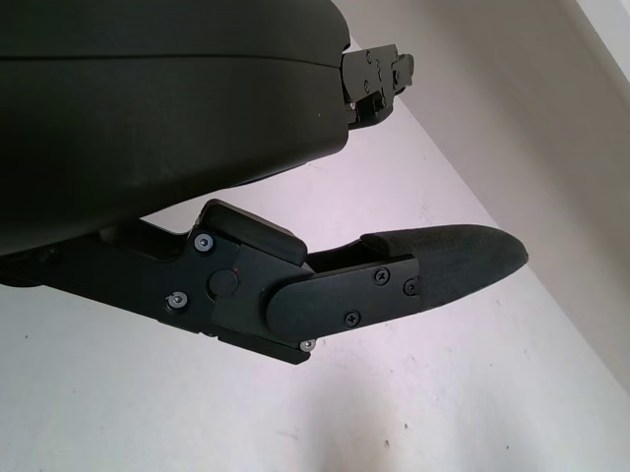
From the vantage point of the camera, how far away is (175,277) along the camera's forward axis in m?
0.073

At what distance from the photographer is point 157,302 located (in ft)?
0.240

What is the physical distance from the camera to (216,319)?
7.7cm

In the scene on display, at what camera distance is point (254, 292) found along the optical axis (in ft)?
0.257

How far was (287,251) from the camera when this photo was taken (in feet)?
0.262
